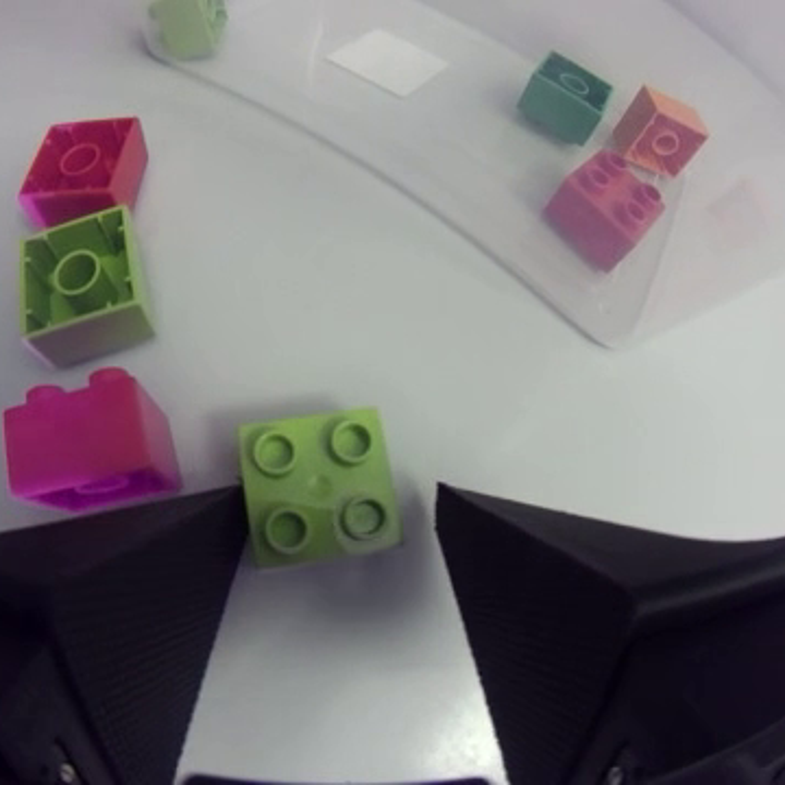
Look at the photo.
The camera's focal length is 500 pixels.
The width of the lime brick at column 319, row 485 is 31 mm.
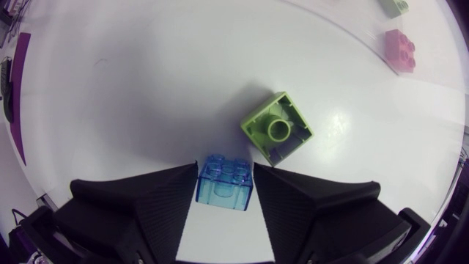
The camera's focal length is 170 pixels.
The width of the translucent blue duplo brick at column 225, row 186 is 36 mm.
